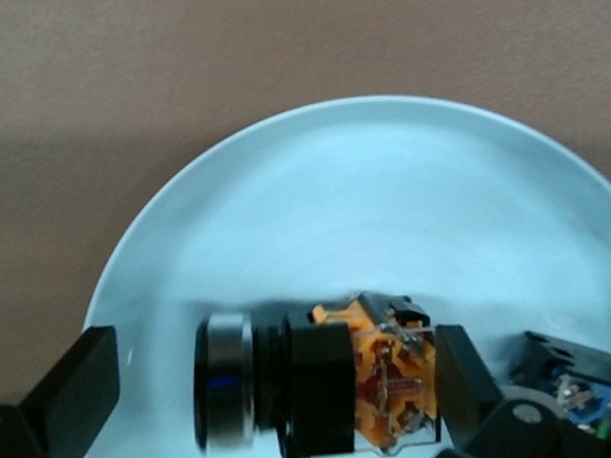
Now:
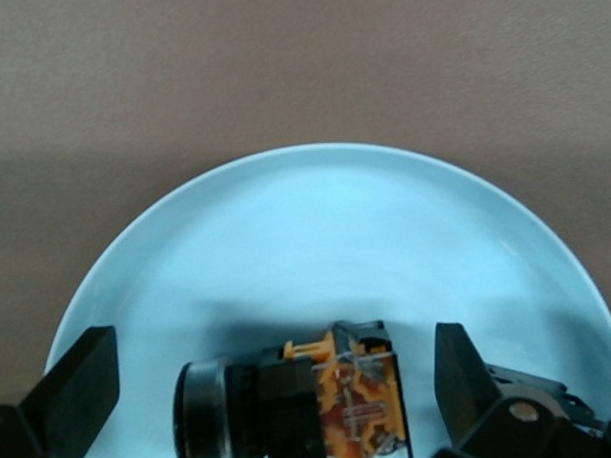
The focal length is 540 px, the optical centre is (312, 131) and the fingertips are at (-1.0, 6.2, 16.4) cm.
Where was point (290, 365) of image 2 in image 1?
[323, 330]
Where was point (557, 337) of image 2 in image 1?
out of view
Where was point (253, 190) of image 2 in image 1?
[296, 149]
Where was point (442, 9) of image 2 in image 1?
out of view
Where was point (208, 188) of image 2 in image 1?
[249, 145]
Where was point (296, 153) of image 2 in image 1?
[342, 107]
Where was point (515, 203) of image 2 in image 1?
[580, 162]
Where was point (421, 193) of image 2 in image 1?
[477, 154]
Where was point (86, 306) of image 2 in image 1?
[115, 281]
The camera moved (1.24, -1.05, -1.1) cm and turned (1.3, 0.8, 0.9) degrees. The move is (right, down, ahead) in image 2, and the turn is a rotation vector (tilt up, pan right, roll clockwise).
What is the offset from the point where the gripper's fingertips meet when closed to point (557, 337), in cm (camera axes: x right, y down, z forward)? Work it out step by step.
Same point in image 1: out of view, so can't triangulate
Estimated depth: about 17.8 cm
Right of the camera = (x - centre x) * depth / focal length = (557 - 312) * 17.8 / 540 = 8.1 cm
Down from the camera = (y - centre y) * depth / focal length = (337 - 131) * 17.8 / 540 = 6.8 cm
From the fingertips = (right, down, depth) - fingertips = (8.1, 6.8, 17.8) - (-1.0, 6.2, 16.4) = (9.1, 0.6, 1.4) cm
Would the fingertips close on that exact spot? no
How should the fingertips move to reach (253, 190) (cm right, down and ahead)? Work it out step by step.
Same point in image 1: (296, 149)
Lens distortion: small
Without the rotation = (296, 149) rotated by (-1.3, -0.8, -0.9) degrees = (289, 162)
Shift in x = 289 - 253 = 36 px
Pixels from centre = 289 - 312 = -23 px
Depth = (focal length * move right - pixels from centre * move ahead) / shift = (540 * 1.24 - (-23) * (-1.1)) / 36 = (669.6 - 25.3) / 36 = 644.3 / 36 = 17.9 cm
Right of the camera = (x - centre x) * depth / focal length = (253 - 312) * 17.9 / 540 = -2.0 cm
Down from the camera = (y - centre y) * depth / focal length = (190 - 131) * 17.9 / 540 = 2.0 cm
From the fingertips = (right, down, depth) - fingertips = (-2.0, 2.0, 17.9) - (-1.0, 6.2, 16.4) = (-1.0, -4.2, 1.5) cm
Would the fingertips close on that exact spot? no
